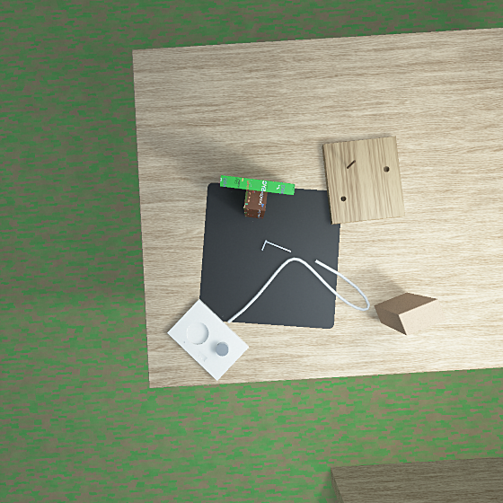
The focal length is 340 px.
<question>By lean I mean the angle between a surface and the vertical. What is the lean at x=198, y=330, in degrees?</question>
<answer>90 degrees</answer>
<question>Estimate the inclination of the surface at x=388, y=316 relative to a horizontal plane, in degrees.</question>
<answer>90 degrees</answer>
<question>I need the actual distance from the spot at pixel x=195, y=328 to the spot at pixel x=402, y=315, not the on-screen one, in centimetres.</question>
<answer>43.5 cm</answer>
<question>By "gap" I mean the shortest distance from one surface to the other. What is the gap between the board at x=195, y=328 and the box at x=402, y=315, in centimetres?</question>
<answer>29.8 cm</answer>
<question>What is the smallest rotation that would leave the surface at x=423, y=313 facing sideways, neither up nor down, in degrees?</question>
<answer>90 degrees</answer>
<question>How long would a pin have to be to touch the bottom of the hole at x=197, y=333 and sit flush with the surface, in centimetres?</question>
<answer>0.9 cm</answer>
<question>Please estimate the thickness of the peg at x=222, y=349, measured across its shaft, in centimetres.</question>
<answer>2.8 cm</answer>
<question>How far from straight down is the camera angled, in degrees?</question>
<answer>1 degree</answer>
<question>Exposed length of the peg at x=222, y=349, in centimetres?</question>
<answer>1.5 cm</answer>
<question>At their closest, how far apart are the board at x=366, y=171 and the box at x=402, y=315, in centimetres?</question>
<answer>17.2 cm</answer>
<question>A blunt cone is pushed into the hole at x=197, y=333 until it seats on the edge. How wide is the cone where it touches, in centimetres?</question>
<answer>5.1 cm</answer>
